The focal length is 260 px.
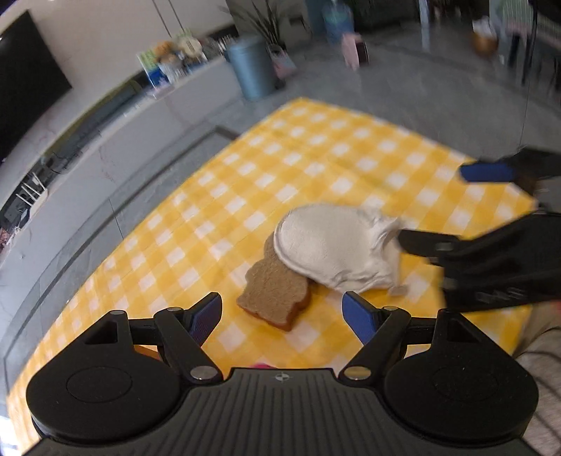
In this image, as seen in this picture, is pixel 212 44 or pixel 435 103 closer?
pixel 435 103

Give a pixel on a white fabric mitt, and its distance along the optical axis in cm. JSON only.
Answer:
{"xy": [333, 253], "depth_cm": 26.8}

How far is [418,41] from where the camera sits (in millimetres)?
1620

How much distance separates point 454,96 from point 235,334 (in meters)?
1.508

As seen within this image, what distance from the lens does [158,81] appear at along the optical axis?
4.248 ft

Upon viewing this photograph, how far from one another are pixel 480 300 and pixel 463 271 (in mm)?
17

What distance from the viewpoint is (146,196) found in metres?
1.172

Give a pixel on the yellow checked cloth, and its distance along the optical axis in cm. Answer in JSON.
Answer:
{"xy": [309, 147], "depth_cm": 41.7}

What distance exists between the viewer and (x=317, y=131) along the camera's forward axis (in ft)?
1.440

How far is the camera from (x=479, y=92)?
3.403ft

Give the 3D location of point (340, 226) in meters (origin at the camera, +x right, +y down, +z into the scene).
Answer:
(0.064, -0.008, 0.288)

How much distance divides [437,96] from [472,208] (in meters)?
1.193

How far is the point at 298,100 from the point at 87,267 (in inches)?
47.10

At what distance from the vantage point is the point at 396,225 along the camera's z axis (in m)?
0.279

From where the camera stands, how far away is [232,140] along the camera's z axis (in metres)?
1.223

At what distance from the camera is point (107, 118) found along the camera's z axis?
1.228m

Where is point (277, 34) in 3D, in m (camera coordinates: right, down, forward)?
(-0.035, -1.375, 1.441)

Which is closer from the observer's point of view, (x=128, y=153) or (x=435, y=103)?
(x=435, y=103)

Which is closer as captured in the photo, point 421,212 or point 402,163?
point 421,212

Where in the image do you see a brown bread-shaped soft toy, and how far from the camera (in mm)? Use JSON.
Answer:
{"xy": [275, 293], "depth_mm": 259}
